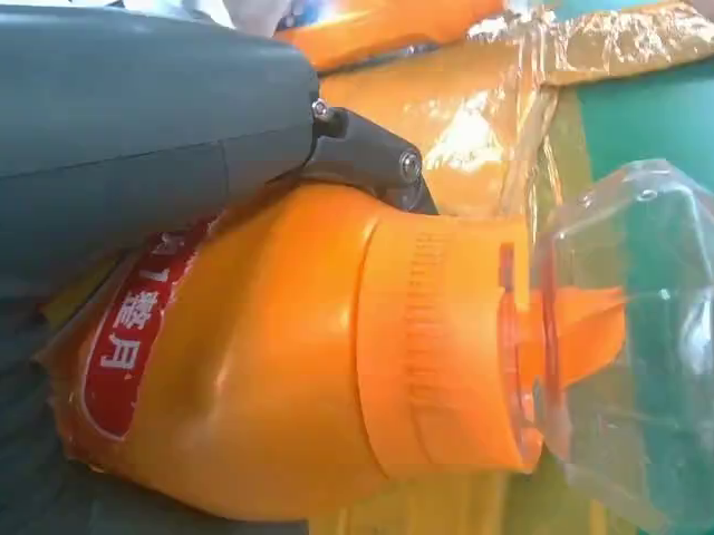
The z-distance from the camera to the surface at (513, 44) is 36 cm.
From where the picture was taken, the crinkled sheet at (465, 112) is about 29 cm away.
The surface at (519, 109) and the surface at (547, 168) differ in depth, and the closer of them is the surface at (547, 168).
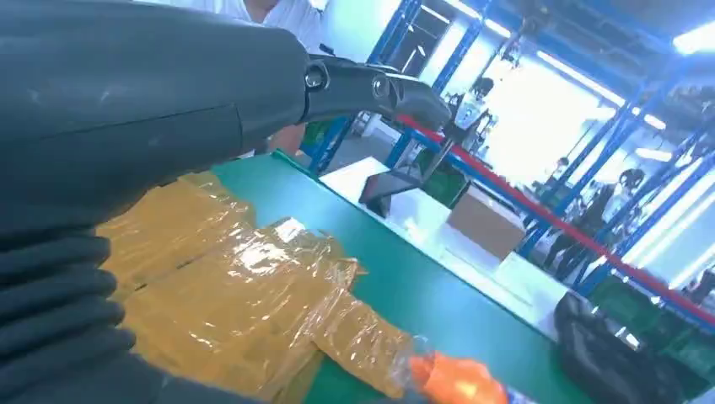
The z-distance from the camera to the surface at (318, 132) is 234 cm.
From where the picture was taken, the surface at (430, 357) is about 37 cm away.
